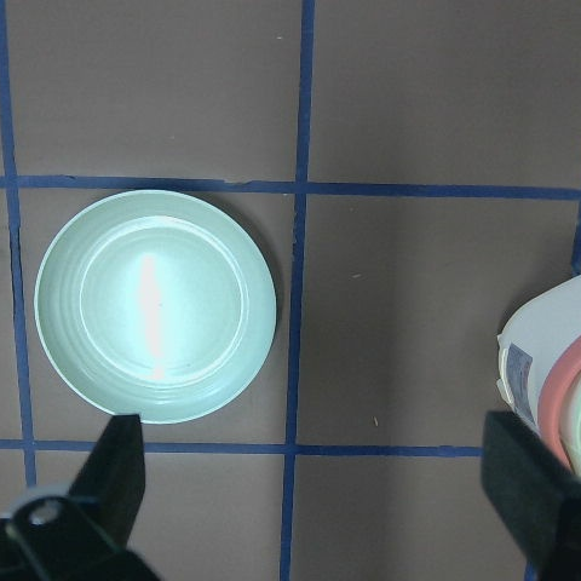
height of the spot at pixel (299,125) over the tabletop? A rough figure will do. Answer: 0 cm
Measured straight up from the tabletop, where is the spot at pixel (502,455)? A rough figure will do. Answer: 35 cm
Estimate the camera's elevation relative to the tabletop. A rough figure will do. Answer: 48 cm
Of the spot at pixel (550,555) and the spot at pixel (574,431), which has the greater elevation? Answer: The spot at pixel (550,555)
